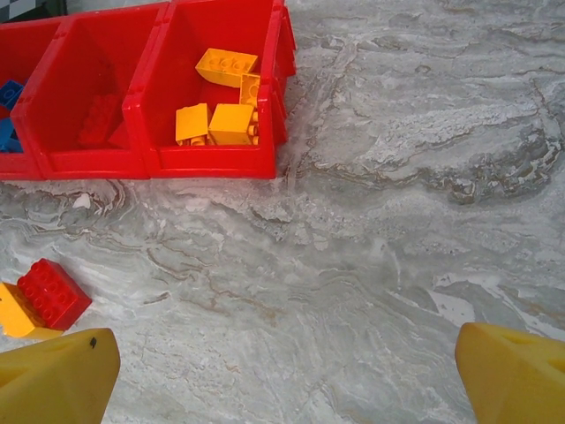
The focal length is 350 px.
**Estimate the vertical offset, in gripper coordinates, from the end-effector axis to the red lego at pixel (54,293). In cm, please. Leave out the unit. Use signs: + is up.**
-11.9

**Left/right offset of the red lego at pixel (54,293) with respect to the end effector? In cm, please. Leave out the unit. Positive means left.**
+20.1

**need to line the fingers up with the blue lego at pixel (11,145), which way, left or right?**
left

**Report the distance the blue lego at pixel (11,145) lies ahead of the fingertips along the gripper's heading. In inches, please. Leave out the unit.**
12.1

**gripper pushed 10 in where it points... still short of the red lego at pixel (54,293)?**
Nope

